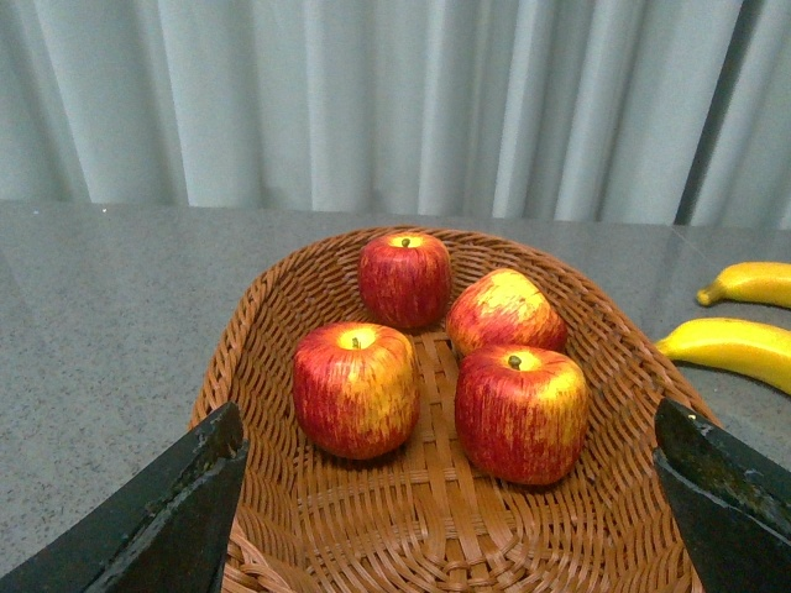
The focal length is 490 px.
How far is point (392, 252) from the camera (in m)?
0.345
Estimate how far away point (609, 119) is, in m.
0.600
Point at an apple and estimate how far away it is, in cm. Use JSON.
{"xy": [520, 394], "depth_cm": 22.7}
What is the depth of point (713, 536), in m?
0.083
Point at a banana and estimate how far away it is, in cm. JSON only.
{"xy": [750, 349], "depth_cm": 35.3}
